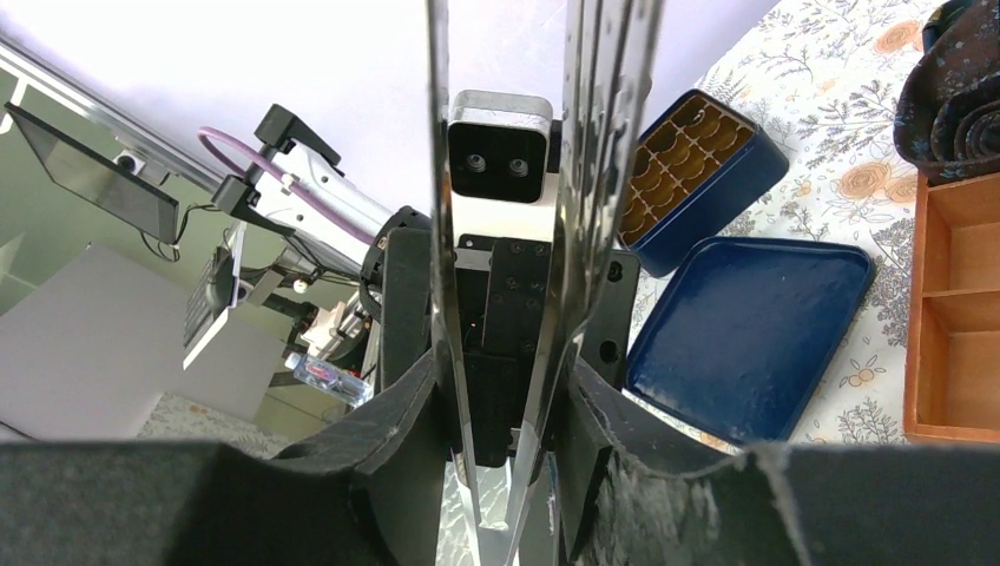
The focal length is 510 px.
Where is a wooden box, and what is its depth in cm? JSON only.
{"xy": [953, 348], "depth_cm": 31.9}
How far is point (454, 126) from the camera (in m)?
0.204
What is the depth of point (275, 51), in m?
0.733
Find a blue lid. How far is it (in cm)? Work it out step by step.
Position in the image: (748, 323)
Endpoints: (693, 425), (791, 241)
Apparent span = √((791 - 693)² + (425 - 241)²) = 208 px
Physical span ≈ 18.9 cm
Depth = focal length × physical span / apparent span = 510 × 18.9 / 208 = 46.3 cm
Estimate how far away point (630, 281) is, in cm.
20.6
